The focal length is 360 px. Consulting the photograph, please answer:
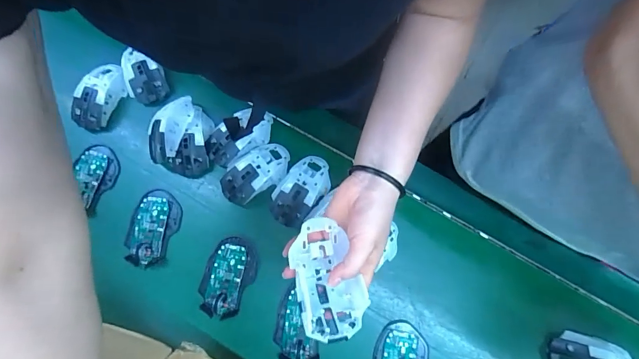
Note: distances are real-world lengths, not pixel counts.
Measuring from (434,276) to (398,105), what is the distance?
294 mm

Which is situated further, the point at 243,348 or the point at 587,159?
the point at 243,348

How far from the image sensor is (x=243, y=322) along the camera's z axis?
527mm

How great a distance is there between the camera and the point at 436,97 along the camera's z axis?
0.36 meters

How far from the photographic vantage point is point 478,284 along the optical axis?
537 millimetres

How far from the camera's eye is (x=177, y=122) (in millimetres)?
547

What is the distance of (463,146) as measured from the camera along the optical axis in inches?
19.04

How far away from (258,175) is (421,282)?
11.42 inches

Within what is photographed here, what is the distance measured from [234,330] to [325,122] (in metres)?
0.35

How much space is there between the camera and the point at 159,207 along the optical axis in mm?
558

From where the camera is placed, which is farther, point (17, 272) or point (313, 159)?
point (313, 159)

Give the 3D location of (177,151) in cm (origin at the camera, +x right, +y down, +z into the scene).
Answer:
(-21.5, -4.2, 54.7)

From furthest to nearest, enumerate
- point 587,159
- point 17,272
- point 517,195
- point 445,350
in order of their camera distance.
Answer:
point 445,350 → point 517,195 → point 587,159 → point 17,272

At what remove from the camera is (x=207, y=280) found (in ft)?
1.77

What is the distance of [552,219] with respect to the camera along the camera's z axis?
1.363 ft

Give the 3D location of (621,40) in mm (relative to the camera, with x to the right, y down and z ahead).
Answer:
(181, -83, 215)

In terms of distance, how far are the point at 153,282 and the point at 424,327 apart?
1.335ft

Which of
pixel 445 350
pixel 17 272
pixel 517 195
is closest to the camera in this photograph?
pixel 17 272

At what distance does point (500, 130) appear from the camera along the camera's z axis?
1.409 feet

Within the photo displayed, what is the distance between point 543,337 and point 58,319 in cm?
58.6

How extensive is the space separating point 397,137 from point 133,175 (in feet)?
1.44

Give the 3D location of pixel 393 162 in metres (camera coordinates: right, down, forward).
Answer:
(0.073, -0.016, 0.353)

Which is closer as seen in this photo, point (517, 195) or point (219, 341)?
point (517, 195)
